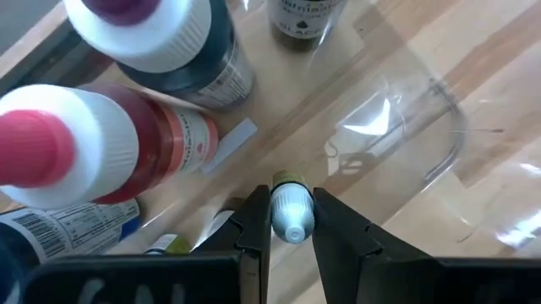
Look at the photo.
Which has the larger distance to the camera, the point at (349, 151) or the point at (183, 143)? That would be the point at (349, 151).
please estimate depth for the eighth small bottle at pixel (291, 210)
Answer in mm. I'd say 89 mm.
How far does the point at (57, 111) lie from the point of view of this shot? Answer in mm. Around 54 mm.
Work out how far the point at (310, 220) is from the camera's viewpoint. Answer in mm. 90 mm.
